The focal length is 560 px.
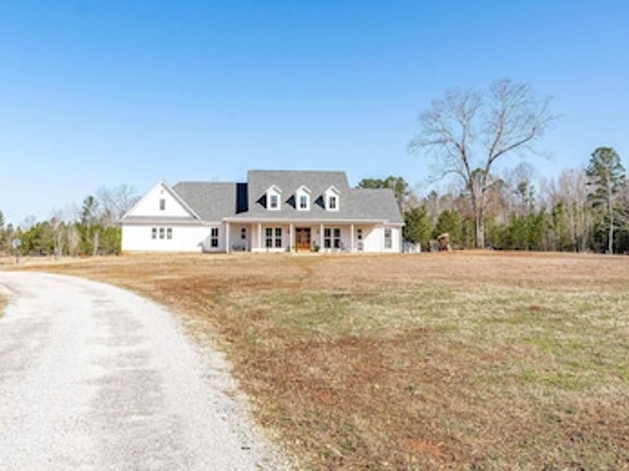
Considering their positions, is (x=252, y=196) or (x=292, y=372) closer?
(x=292, y=372)

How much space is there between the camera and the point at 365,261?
31.0m

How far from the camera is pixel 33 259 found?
44.2 m

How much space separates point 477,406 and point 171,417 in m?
3.45

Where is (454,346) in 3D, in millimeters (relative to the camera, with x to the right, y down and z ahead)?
(2302, 1849, 9568)

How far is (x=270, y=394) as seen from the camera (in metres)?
7.24

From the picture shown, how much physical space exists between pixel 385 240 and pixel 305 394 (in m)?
38.3

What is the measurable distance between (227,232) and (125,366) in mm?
34127

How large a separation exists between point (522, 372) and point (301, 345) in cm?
380

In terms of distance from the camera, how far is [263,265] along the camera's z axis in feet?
94.8

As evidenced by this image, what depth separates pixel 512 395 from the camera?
6.89m

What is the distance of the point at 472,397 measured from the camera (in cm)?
690

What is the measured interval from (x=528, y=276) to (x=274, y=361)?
50.3 ft

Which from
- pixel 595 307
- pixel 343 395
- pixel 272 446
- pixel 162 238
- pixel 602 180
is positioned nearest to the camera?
pixel 272 446

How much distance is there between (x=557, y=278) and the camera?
20.8m

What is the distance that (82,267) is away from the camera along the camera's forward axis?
1203 inches

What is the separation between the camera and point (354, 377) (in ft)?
26.1

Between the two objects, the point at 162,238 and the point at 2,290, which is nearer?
the point at 2,290

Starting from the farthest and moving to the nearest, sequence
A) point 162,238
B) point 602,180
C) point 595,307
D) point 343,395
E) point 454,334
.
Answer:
point 602,180 > point 162,238 > point 595,307 > point 454,334 > point 343,395

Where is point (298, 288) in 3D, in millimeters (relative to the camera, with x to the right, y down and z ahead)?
(-573, 1719, 18138)

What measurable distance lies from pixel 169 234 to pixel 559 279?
96.0 feet

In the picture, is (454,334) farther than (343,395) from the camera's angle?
Yes

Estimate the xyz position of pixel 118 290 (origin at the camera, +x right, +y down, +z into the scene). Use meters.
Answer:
(-6.75, 1.89, 18.77)
